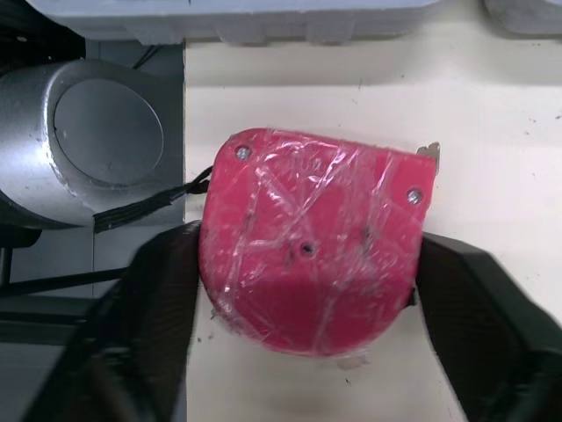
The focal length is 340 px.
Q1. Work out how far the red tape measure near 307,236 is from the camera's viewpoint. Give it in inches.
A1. ~3.4 in

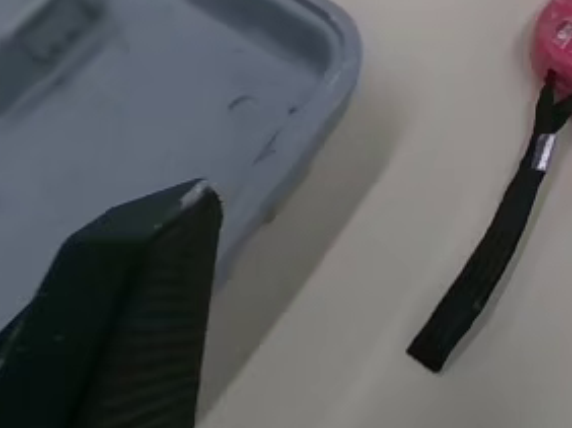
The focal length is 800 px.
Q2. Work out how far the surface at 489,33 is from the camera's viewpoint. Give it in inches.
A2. ~7.5 in

